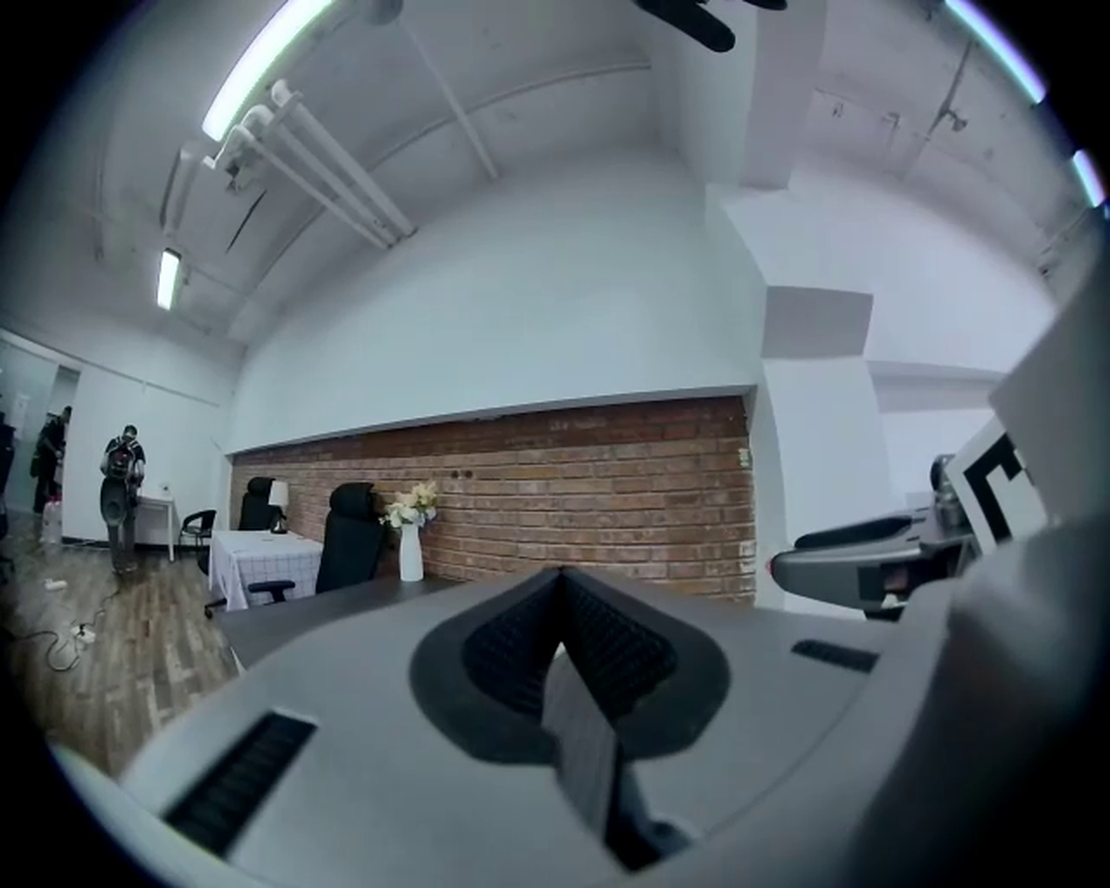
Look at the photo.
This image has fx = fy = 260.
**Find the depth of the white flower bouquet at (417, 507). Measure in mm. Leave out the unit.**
940

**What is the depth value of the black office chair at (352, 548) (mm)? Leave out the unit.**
993

